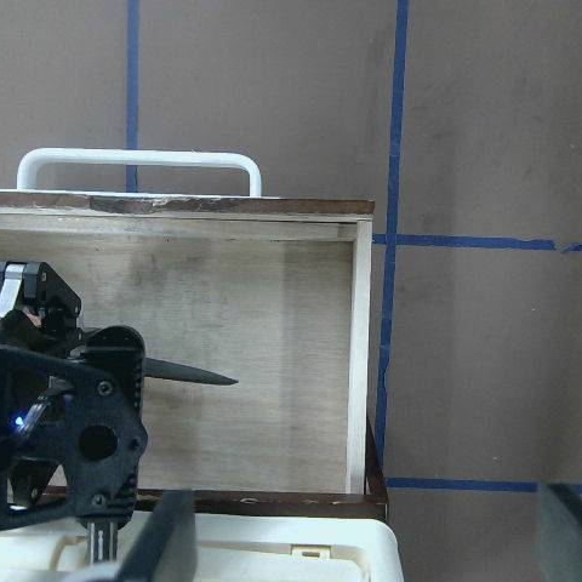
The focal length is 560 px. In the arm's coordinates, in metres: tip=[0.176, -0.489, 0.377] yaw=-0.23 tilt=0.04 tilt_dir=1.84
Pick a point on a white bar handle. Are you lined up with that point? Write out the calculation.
White bar handle: at (41, 157)
Spot straight below the gripper: (344, 348)
Error right in the image ~ -0.205 m
Error up in the image ~ 0.140 m
Image right, in the arm's axes = (cos(yaw), sin(yaw)) = (cos(-0.23), sin(-0.23)) = (0.974, -0.228)
Image up, in the arm's axes = (-sin(yaw), cos(yaw)) = (0.228, 0.974)
Move = error right * image right + error up * image up = -0.205 * (0.974, -0.228) + 0.140 * (0.228, 0.974) = (-0.168, 0.183) m
Goal = tip + move = (0.176, -0.489) + (-0.168, 0.183) = (0.008, -0.306) m
Length of the move = sqrt((-0.168)**2 + 0.183**2) = 0.248 m
Lined up (within 0.02 m)? 0.248 >= 0.02, so no
